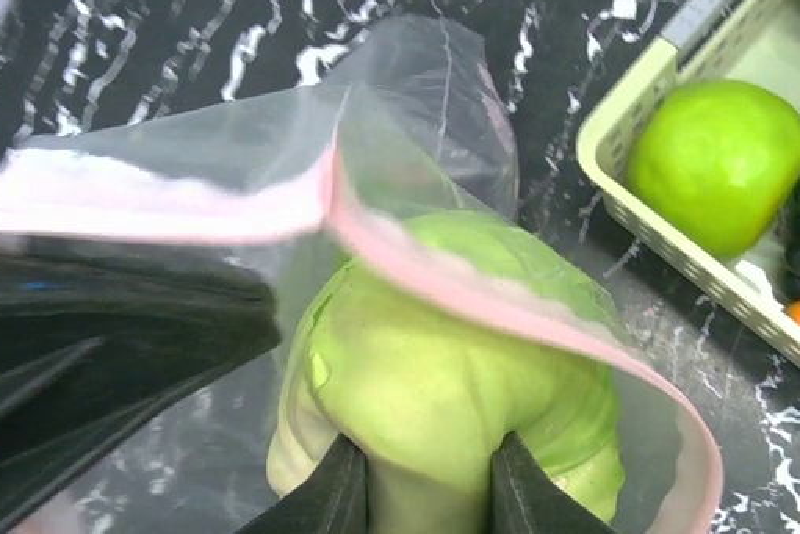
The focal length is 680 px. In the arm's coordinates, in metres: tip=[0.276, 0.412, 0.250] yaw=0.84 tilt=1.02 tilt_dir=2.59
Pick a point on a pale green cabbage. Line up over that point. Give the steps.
Pale green cabbage: at (450, 376)
Where the gripper would land: (432, 439)
Offset right in the picture ≈ 0.011 m
Offset up in the picture ≈ 0.012 m
Picture right, in the arm's axes = (cos(yaw), sin(yaw)) = (cos(0.84), sin(0.84)) = (0.667, 0.745)
Picture up, in the arm's axes = (-sin(yaw), cos(yaw)) = (-0.745, 0.667)
Move = offset right · picture right + offset up · picture up = 0.011 · (0.667, 0.745) + 0.012 · (-0.745, 0.667) = (-0.002, 0.016) m
Goal = tip + move = (0.276, 0.412) + (-0.002, 0.016) = (0.274, 0.428) m
Length of the move = √((-0.002)² + 0.016²) = 0.016 m
Lined up before the move (within 0.02 m)? 0.016 < 0.02, so yes
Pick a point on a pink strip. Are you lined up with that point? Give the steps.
Pink strip: at (528, 307)
Where the gripper would land: (432, 439)
Offset right in the picture ≈ 0.024 m
Offset up in the picture ≈ 0.026 m
Picture right, in the arm's axes = (cos(yaw), sin(yaw)) = (cos(0.84), sin(0.84)) = (0.667, 0.745)
Picture up, in the arm's axes = (-sin(yaw), cos(yaw)) = (-0.745, 0.667)
Move = offset right · picture right + offset up · picture up = 0.024 · (0.667, 0.745) + 0.026 · (-0.745, 0.667) = (-0.003, 0.035) m
Goal = tip + move = (0.276, 0.412) + (-0.003, 0.035) = (0.273, 0.447) m
Length of the move = √((-0.003)² + 0.035²) = 0.035 m
Lined up (within 0.02 m)? 0.035 ≥ 0.02, so no
